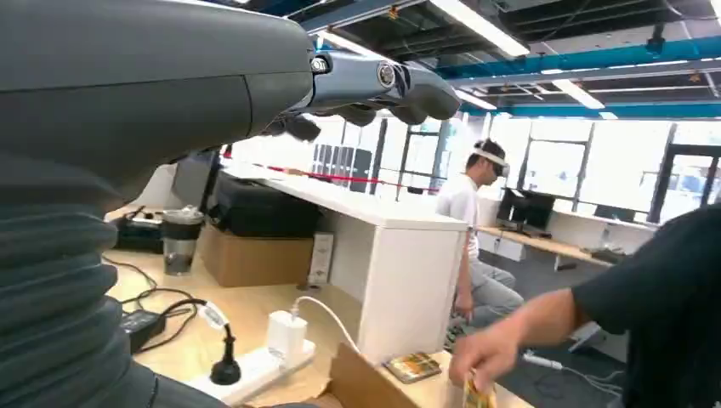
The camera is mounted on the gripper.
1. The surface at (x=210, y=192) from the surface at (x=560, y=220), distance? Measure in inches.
97.8 inches
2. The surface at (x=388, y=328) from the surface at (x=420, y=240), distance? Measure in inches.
6.4 inches
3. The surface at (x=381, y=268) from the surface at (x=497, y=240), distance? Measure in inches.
89.5 inches
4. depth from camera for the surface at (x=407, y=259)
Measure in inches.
24.8 inches
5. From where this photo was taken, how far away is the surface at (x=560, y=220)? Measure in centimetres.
271.3 centimetres
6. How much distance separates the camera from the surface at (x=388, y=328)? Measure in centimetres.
63.2 centimetres
